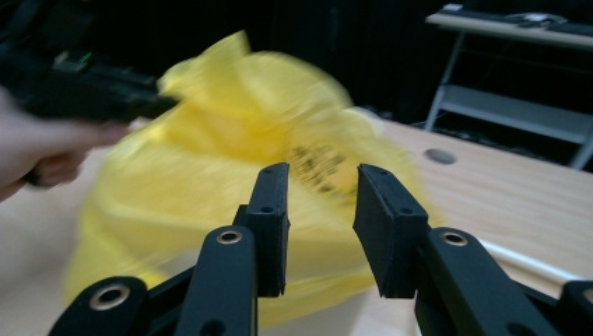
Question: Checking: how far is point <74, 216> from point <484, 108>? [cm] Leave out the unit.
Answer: 190.4

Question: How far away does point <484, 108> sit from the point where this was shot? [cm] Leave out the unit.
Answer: 167.8

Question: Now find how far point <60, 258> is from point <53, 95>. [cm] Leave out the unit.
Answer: 17.0

